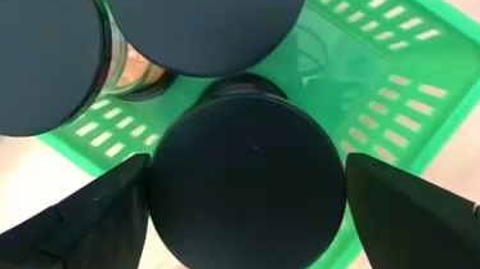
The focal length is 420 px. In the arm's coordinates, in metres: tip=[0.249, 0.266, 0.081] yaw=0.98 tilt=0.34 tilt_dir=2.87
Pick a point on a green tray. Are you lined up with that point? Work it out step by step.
Green tray: pixel (436, 63)
Where the gripper would land: (246, 168)
Error right in the image ~ 0.067 m
Error up in the image ~ 0.029 m
Image right, in the arm's axes = (cos(yaw), sin(yaw)) = (cos(0.98), sin(0.98)) = (0.557, 0.830)
Image up, in the arm's axes = (-sin(yaw), cos(yaw)) = (-0.830, 0.557)
Move = error right * image right + error up * image up = 0.067 * (0.557, 0.830) + 0.029 * (-0.830, 0.557) = (0.013, 0.072) m
Target = tip + move = (0.249, 0.266) + (0.013, 0.072) = (0.262, 0.338) m
Distance to move = sqrt(0.013**2 + 0.072**2) = 0.073 m
Lined up (within 0.02 m)? 0.073 >= 0.02, so no
